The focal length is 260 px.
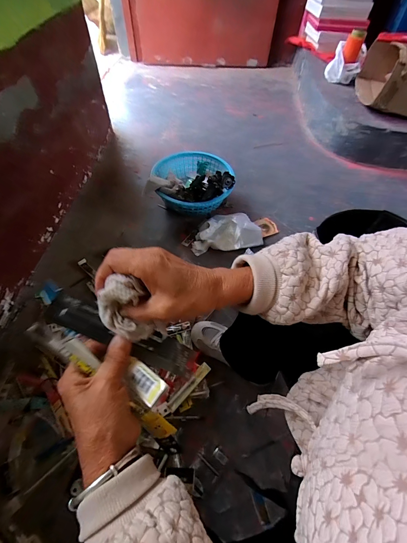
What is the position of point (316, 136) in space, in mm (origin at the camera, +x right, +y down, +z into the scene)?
(604, -718, 1409)

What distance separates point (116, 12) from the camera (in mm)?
1741

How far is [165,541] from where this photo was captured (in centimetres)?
17.6

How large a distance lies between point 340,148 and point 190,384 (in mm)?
1301

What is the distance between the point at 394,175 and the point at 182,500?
1.585m

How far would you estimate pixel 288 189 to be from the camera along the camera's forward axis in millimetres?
1181

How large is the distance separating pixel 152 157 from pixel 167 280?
1.226 metres

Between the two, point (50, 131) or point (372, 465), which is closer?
point (372, 465)

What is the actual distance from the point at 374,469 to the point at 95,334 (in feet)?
0.807

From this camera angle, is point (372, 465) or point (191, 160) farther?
point (191, 160)

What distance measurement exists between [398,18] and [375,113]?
1.337 meters

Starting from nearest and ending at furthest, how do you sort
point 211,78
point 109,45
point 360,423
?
1. point 360,423
2. point 211,78
3. point 109,45

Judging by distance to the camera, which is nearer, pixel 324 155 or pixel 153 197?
pixel 153 197

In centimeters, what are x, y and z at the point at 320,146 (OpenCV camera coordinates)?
(61.8, -66.1, 140.2)

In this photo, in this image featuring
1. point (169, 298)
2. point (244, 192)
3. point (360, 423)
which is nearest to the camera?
point (360, 423)

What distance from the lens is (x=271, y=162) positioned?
129.6 cm

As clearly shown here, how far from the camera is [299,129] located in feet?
5.042

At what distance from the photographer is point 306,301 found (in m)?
0.280

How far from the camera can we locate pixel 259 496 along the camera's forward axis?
0.589 meters

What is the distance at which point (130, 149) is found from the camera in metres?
1.299

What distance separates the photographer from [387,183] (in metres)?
1.262

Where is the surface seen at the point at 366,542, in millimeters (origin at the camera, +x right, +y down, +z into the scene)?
(84, 141, 137)

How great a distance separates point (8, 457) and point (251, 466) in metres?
0.559
